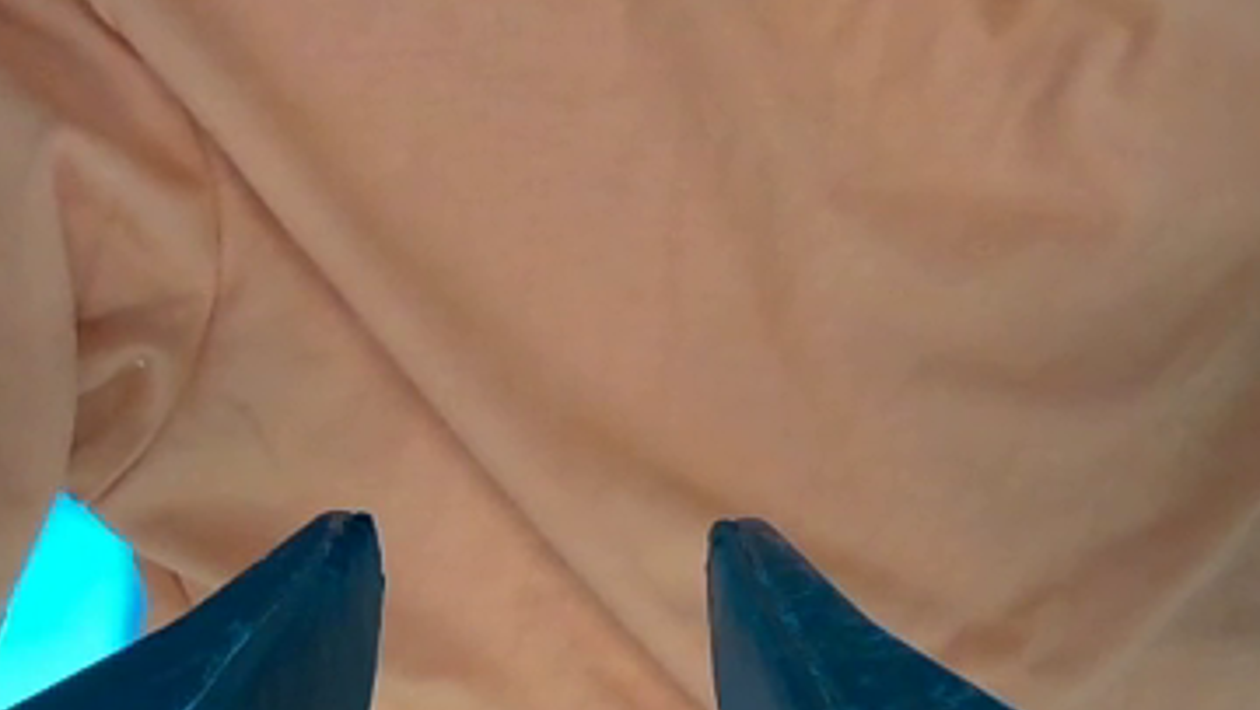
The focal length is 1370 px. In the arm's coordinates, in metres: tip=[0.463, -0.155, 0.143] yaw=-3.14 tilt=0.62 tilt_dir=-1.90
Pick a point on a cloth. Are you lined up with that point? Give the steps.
Cloth: pixel (484, 43)
Spot straight below the gripper: (422, 299)
Error right in the picture: about 0.014 m
Error up in the picture: about 0.046 m
Picture right, in the arm's axes = (cos(yaw), sin(yaw)) = (cos(-3.14), sin(-3.14)) = (-1.000, -0.002)
Picture up, in the arm's axes = (-sin(yaw), cos(yaw)) = (0.002, -1.000)
Move = error right * picture right + error up * picture up = 0.014 * (-1.000, -0.002) + 0.046 * (0.002, -1.000) = (-0.014, -0.046) m
Target = tip + move = (0.463, -0.155) + (-0.014, -0.046) = (0.449, -0.201) m
Distance to move = sqrt((-0.014)^2 + (-0.046)^2) = 0.048 m
Lined up (within 0.02 m)? 0.048 >= 0.02, so no
